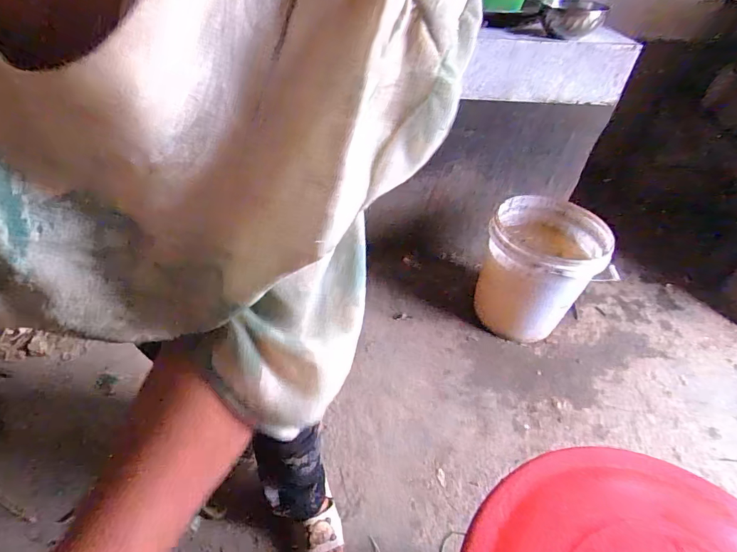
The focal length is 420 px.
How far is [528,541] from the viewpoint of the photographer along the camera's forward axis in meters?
0.47

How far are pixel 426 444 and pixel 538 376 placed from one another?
1.409 ft

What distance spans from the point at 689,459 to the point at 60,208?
1415 mm

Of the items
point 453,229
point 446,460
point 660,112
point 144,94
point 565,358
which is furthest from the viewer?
point 453,229

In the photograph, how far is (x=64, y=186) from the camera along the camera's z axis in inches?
6.57

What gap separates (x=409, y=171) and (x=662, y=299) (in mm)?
1847

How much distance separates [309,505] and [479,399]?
577 mm

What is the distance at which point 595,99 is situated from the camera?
1266 mm

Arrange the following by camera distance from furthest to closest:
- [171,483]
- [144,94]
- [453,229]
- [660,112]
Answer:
[453,229], [660,112], [171,483], [144,94]

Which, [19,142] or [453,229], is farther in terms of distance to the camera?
[453,229]

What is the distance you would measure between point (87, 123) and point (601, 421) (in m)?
1.30

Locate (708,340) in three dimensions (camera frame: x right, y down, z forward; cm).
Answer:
(113.2, 21.5, 147.0)

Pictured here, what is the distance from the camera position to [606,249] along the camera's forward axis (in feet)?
3.81

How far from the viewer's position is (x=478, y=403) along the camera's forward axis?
46.70 inches

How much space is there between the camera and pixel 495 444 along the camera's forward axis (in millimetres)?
1086

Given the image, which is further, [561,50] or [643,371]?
[643,371]

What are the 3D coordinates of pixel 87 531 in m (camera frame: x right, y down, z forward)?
(-0.139, 0.126, 0.201)

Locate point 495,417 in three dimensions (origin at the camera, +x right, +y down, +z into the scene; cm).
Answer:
(34.2, 38.5, 116.7)

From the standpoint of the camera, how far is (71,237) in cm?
18.1

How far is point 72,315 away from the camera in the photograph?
0.644 ft

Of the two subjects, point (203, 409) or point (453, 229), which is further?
point (453, 229)

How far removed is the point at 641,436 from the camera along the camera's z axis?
114.4 centimetres

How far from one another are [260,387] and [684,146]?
130.4 centimetres
